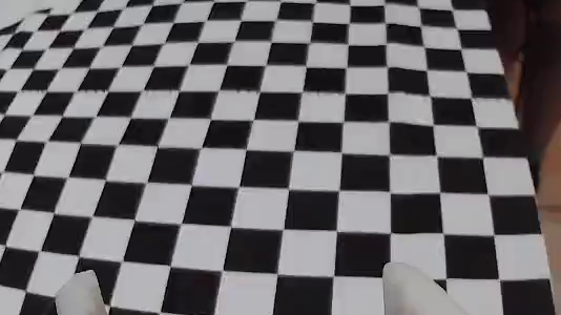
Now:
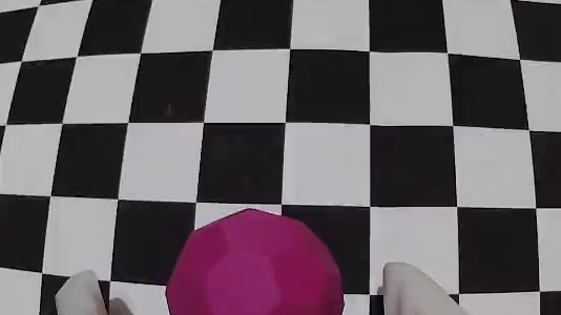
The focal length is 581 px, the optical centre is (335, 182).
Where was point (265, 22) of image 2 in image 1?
[311, 305]
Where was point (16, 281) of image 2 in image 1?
out of view
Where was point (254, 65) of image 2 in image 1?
out of view
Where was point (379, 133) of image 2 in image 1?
out of view
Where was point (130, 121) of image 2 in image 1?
out of view
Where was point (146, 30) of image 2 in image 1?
[217, 302]
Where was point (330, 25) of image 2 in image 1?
[361, 309]
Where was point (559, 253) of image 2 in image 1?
out of view
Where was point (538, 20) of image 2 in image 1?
[521, 295]
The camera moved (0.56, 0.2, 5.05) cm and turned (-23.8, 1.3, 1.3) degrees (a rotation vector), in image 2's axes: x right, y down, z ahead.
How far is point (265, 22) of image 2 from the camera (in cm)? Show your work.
In image 1: (311, 305)
Lens distortion: too large to triangulate
Estimated depth ≈ 14.6 cm
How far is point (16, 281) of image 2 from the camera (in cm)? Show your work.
In image 1: out of view, so can't triangulate
Estimated depth ≈ 12.3 cm
